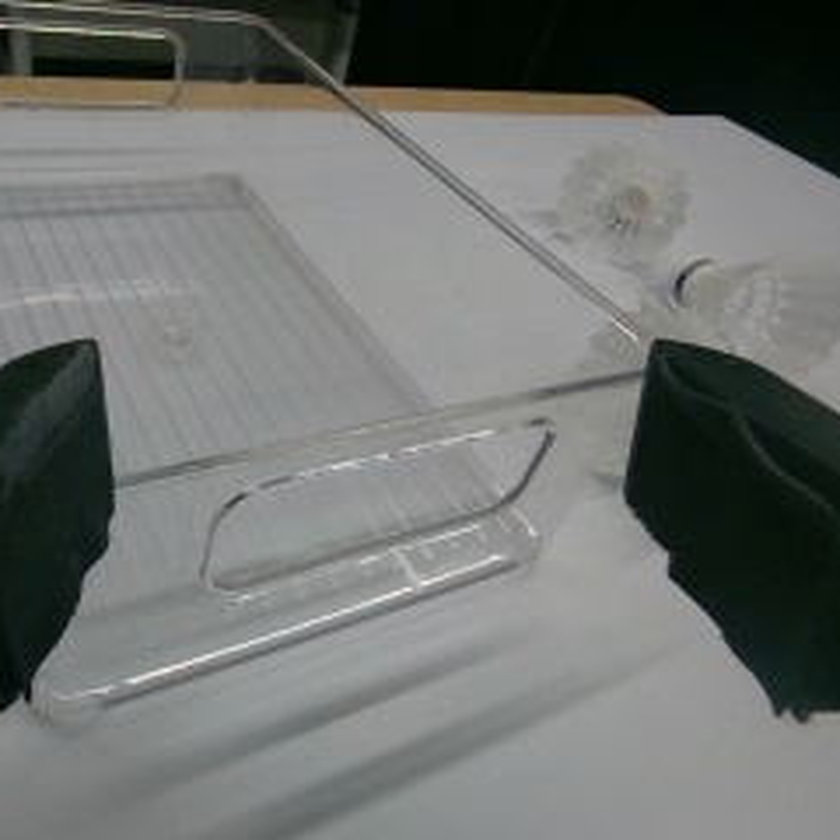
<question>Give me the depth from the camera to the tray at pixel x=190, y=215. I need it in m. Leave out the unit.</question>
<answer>0.353</answer>
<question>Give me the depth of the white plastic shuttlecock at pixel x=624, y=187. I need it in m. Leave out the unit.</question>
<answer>0.402</answer>
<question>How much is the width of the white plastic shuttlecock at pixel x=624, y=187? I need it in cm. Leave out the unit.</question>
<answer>6.3</answer>
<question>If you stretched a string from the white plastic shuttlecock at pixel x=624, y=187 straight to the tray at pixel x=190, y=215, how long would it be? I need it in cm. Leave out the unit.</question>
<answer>22.9</answer>
